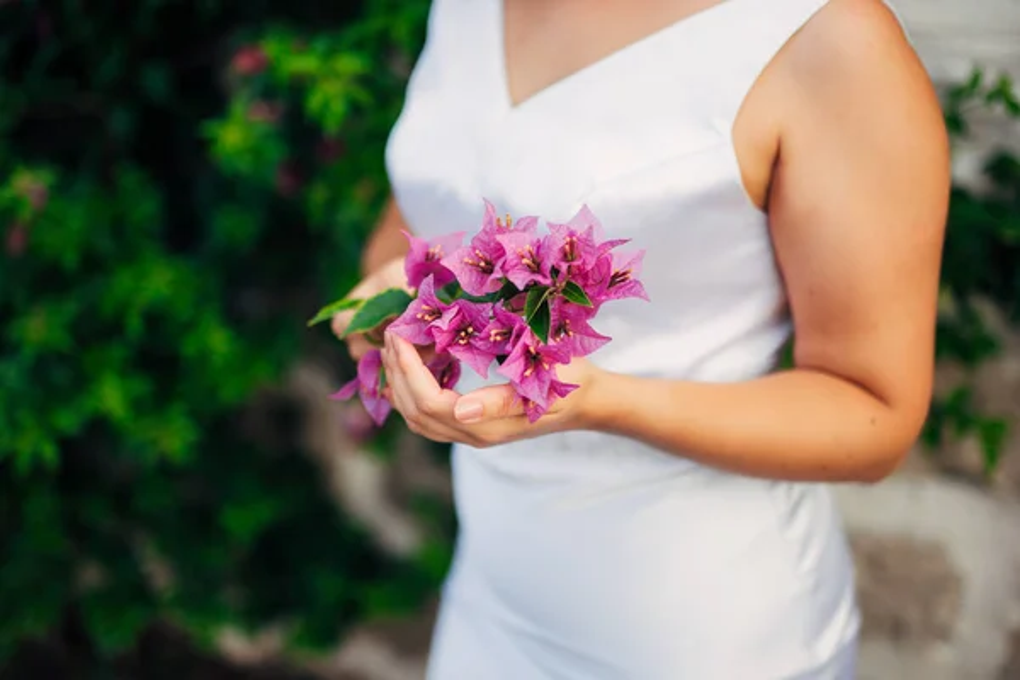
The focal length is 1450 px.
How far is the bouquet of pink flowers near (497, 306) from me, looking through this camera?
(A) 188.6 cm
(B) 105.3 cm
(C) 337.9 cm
(B) 105.3 cm
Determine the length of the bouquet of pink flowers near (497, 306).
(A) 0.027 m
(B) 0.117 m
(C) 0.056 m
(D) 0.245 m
(D) 0.245 m
